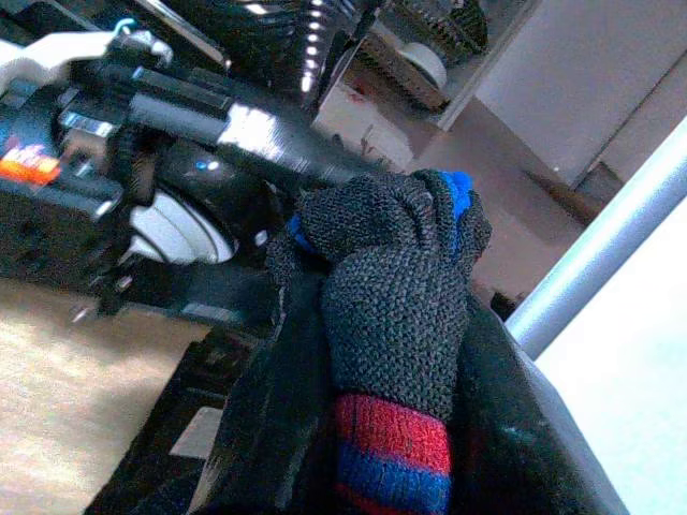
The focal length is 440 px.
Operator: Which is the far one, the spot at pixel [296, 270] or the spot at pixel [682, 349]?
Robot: I'd go with the spot at pixel [682, 349].
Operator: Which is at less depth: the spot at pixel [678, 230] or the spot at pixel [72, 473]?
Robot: The closer one is the spot at pixel [678, 230].
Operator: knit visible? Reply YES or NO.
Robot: YES
